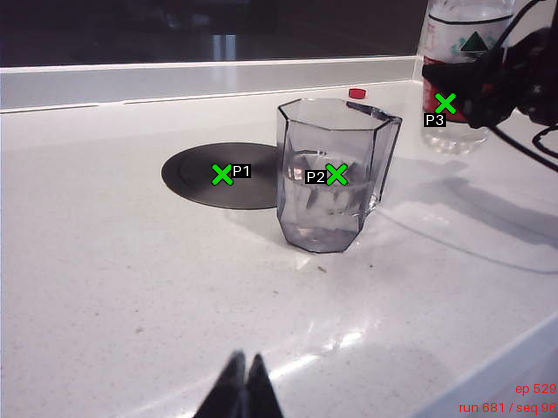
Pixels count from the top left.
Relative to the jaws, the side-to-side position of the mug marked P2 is 4.1 centimetres to the right.
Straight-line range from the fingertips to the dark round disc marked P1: 33.3 centimetres.
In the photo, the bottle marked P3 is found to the right of the gripper.
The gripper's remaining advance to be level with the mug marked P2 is 18.4 centimetres.
